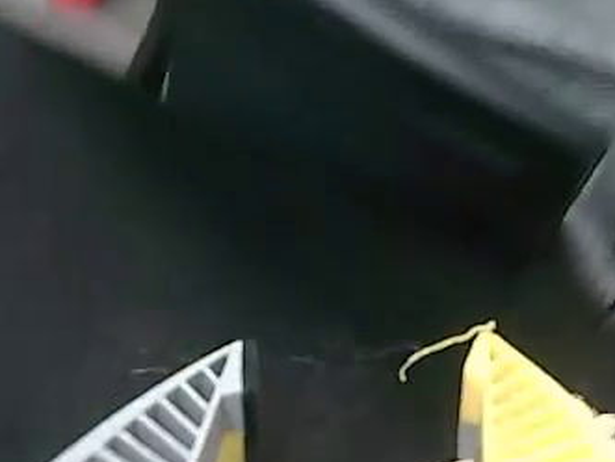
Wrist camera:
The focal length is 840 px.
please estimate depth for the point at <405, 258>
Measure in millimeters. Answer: The depth is 477 millimeters.
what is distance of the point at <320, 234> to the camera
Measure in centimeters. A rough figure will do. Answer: Roughly 47 centimeters from the viewpoint.
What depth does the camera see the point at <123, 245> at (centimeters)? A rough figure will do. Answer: Maybe 42 centimeters.
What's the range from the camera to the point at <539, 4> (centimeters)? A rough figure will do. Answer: Close to 42 centimeters.
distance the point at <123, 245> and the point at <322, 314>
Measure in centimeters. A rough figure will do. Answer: 11 centimeters or so.
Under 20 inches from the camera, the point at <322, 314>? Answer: Yep.
